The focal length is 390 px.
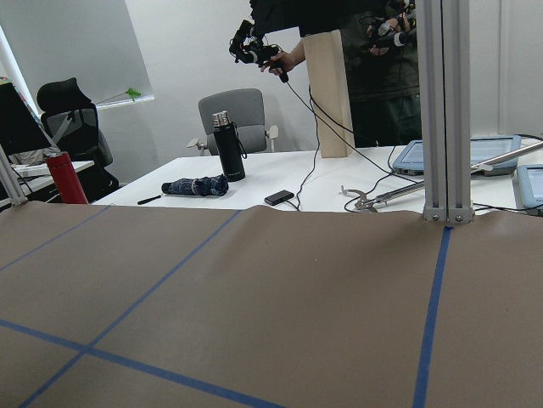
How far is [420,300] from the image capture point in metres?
0.463

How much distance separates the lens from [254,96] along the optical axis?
8.575ft

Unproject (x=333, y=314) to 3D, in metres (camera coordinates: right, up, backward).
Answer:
(0.074, -0.135, -0.471)

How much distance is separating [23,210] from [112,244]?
53.3 cm

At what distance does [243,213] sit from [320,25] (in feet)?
2.324

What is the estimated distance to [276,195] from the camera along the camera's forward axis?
109.8 centimetres

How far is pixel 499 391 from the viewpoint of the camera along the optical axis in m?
0.339

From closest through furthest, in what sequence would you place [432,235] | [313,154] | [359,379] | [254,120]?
[359,379] → [432,235] → [313,154] → [254,120]

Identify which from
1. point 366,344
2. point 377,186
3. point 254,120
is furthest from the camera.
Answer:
point 254,120

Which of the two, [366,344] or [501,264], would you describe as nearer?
[366,344]

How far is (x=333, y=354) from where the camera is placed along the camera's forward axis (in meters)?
0.415

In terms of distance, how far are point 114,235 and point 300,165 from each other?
2.217 ft

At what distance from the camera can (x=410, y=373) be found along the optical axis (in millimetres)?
375

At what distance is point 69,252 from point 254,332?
0.514 meters

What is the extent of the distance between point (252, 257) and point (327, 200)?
1.423 feet

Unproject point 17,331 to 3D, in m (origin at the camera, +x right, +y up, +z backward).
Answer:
(-0.375, -0.191, -0.575)

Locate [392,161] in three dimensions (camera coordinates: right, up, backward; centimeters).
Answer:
(36.1, 12.1, -117.1)

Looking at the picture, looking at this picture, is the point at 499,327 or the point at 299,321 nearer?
the point at 499,327

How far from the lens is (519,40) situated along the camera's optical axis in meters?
2.005

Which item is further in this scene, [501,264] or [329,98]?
[329,98]

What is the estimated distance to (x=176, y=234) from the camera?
0.773m

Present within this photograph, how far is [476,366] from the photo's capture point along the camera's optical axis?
36.6cm

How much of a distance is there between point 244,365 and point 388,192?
2.221 feet
